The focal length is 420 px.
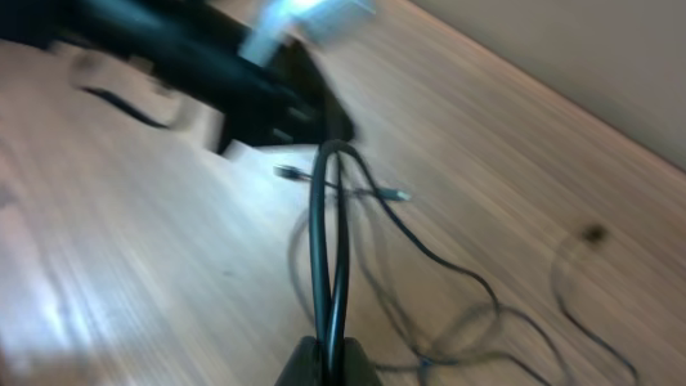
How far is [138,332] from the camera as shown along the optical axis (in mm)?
477

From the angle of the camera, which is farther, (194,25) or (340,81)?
(340,81)

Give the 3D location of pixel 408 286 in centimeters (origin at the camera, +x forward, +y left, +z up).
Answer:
(45.8, -7.2, -10.3)

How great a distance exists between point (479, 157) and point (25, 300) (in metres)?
0.597

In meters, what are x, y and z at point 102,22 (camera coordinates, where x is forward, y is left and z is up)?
(0.217, 0.127, 0.090)

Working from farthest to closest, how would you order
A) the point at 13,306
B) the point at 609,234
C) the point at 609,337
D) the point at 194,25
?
1. the point at 13,306
2. the point at 609,234
3. the point at 609,337
4. the point at 194,25

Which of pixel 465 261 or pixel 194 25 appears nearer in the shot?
pixel 194 25

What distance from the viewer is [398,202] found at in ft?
1.634

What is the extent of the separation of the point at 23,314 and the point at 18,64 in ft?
1.423

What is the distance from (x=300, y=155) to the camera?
0.541m

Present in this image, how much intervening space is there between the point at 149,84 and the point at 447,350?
1.815 feet

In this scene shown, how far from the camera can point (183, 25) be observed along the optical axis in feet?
0.763

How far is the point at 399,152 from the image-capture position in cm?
52.5

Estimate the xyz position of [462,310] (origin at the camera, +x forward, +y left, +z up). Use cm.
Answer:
(44.1, -12.6, -12.5)

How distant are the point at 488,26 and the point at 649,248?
1.065 feet

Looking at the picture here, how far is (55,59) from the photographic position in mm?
677

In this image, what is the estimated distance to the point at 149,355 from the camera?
46.4 cm

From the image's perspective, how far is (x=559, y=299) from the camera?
433 mm

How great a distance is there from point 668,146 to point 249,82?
47.3 centimetres

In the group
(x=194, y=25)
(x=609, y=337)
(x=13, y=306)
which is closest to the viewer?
(x=194, y=25)

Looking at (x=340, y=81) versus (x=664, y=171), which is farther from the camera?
(x=340, y=81)

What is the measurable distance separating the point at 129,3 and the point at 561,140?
46.9cm

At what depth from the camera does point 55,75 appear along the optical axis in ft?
2.172
